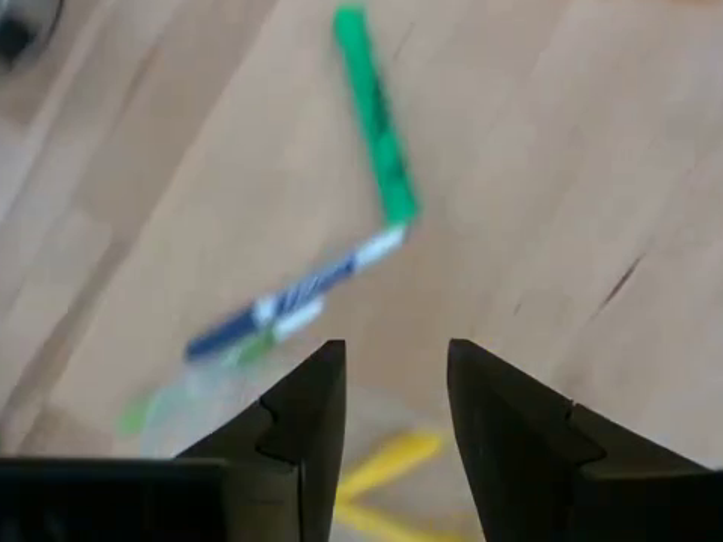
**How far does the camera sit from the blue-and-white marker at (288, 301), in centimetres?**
28.0 centimetres

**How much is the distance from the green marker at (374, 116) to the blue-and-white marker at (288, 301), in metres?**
0.114 metres

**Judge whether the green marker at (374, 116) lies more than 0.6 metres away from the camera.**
no

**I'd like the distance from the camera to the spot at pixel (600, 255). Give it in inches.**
11.0 inches

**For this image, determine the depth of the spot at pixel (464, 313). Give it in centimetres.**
27.9 centimetres

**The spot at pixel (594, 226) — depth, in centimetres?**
27.7 centimetres

